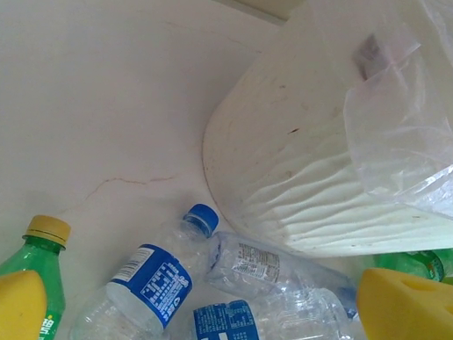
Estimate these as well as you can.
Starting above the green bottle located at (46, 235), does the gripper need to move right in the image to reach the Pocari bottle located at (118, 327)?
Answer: yes
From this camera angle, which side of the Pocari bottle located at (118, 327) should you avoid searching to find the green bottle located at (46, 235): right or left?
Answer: right
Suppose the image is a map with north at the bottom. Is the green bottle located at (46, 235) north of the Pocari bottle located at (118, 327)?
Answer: no
